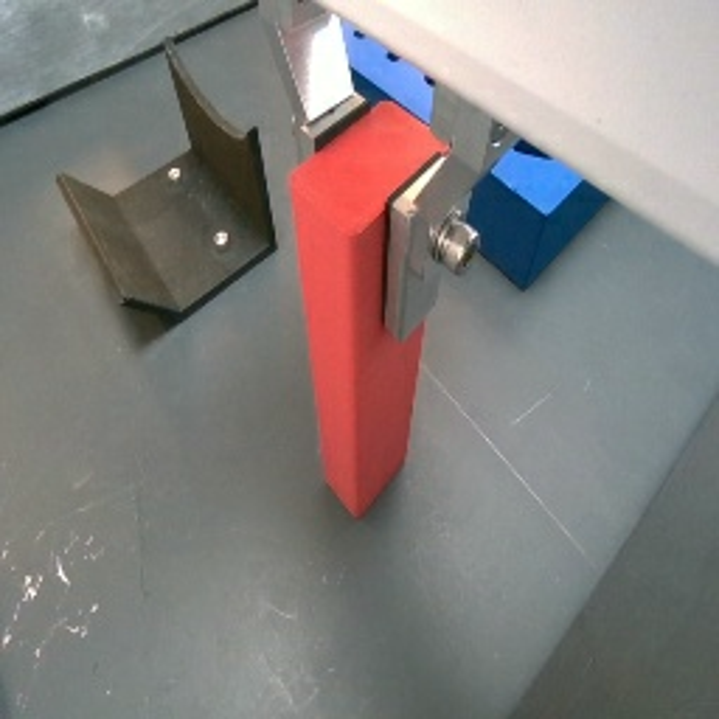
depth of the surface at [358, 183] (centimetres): 12
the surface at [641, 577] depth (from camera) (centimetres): 19
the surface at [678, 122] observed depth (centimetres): 6
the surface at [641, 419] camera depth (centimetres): 25
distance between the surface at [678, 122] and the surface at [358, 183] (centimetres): 8
